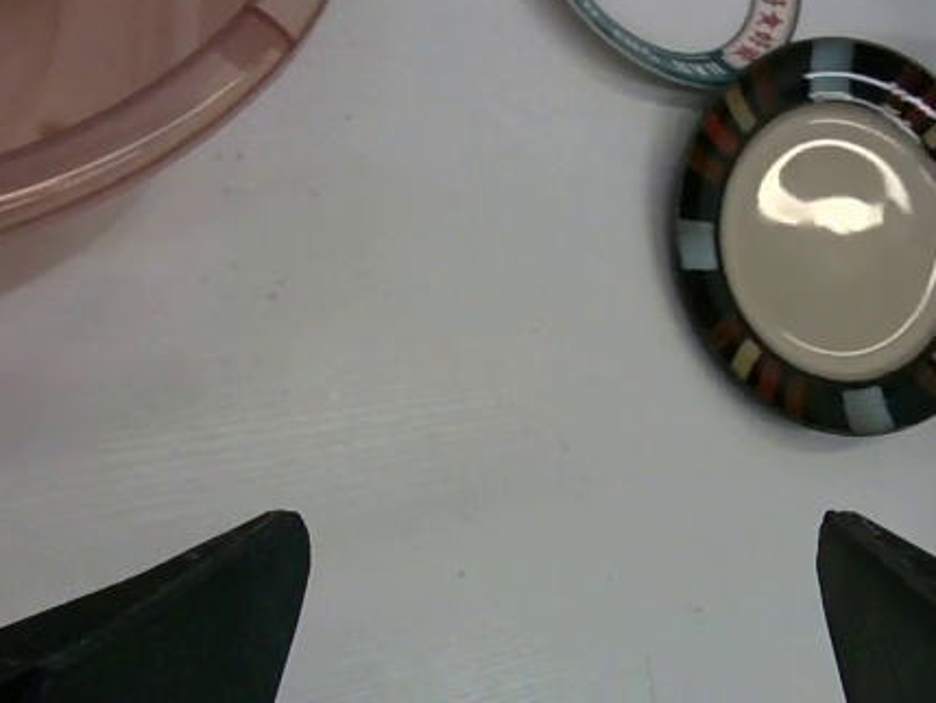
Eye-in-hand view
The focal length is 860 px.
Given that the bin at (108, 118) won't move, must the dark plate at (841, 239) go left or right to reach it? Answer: Left.
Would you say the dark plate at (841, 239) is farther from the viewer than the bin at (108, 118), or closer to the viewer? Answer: Farther.
